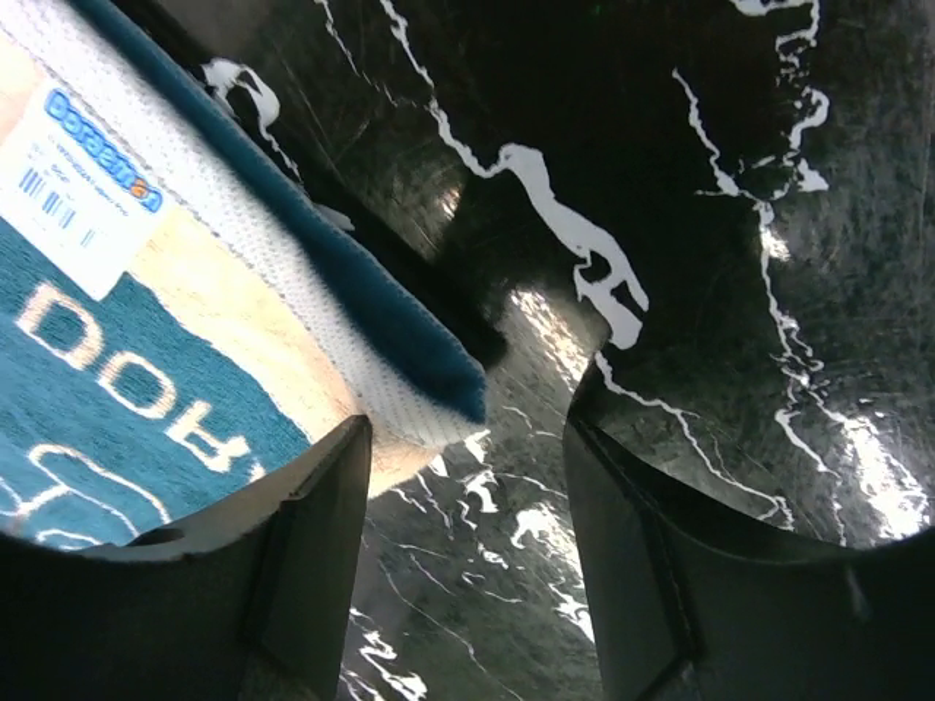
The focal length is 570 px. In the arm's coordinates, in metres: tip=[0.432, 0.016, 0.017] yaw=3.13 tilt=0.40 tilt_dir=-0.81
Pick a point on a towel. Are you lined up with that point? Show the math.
Towel: pixel (180, 343)
Where the gripper would land: (466, 431)
Gap right in the image: about -0.082 m
Gap up in the image: about 0.015 m
Image right, in the arm's axes = (cos(yaw), sin(yaw)) = (cos(3.13), sin(3.13)) = (-1.000, 0.012)
Image up, in the arm's axes = (-sin(yaw), cos(yaw)) = (-0.012, -1.000)
Move = gap right * image right + gap up * image up = -0.082 * (-1.000, 0.012) + 0.015 * (-0.012, -1.000) = (0.082, -0.016) m
Goal = tip + move = (0.432, 0.016) + (0.082, -0.016) = (0.514, 0.000) m
Distance to move = sqrt(0.082^2 + (-0.016)^2) = 0.084 m
Lined up (within 0.02 m)? 0.084 >= 0.02, so no
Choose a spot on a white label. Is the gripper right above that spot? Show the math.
White label: pixel (76, 196)
Where the gripper would land: (466, 431)
Gap right in the image: about -0.090 m
Gap up in the image: about 0.059 m
Image right, in the arm's axes = (cos(yaw), sin(yaw)) = (cos(3.13), sin(3.13)) = (-1.000, 0.012)
Image up, in the arm's axes = (-sin(yaw), cos(yaw)) = (-0.012, -1.000)
Move = gap right * image right + gap up * image up = -0.090 * (-1.000, 0.012) + 0.059 * (-0.012, -1.000) = (0.089, -0.060) m
Goal = tip + move = (0.432, 0.016) + (0.089, -0.060) = (0.521, -0.044) m
Distance to move = sqrt(0.089^2 + (-0.060)^2) = 0.107 m
Lined up (within 0.02 m)? 0.107 >= 0.02, so no
